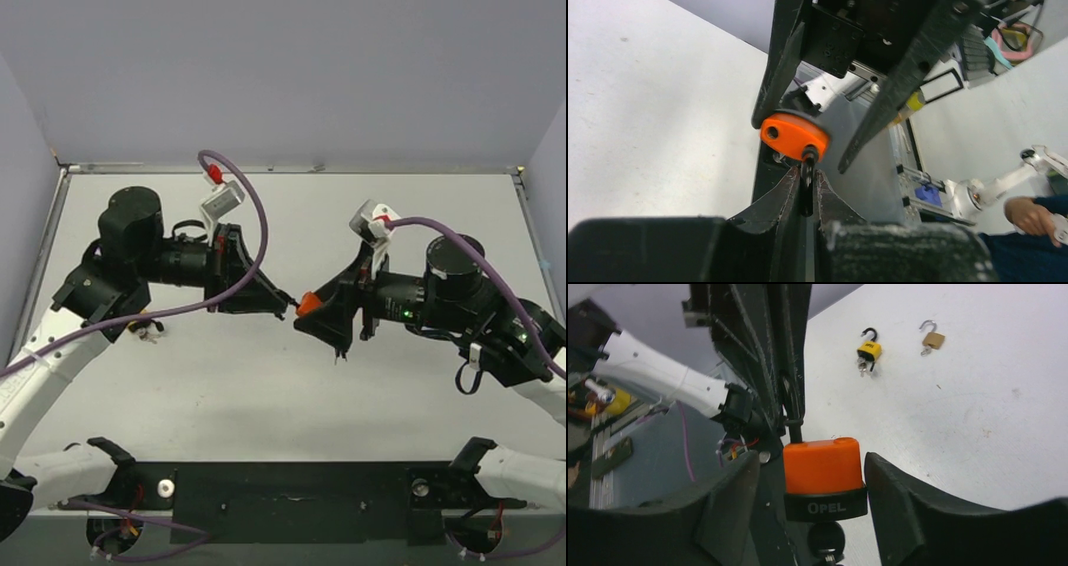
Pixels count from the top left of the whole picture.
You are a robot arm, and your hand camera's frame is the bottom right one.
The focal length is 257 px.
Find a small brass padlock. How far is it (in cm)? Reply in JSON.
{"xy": [934, 339], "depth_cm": 55.5}
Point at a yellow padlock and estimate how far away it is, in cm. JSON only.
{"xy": [868, 348], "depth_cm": 58.1}
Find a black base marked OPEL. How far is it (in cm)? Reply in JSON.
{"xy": [826, 507], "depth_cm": 13.1}
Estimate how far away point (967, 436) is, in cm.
46.1
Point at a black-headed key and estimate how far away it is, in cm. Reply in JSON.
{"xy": [826, 537], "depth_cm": 13.8}
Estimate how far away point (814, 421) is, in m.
0.586
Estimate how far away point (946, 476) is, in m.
0.445
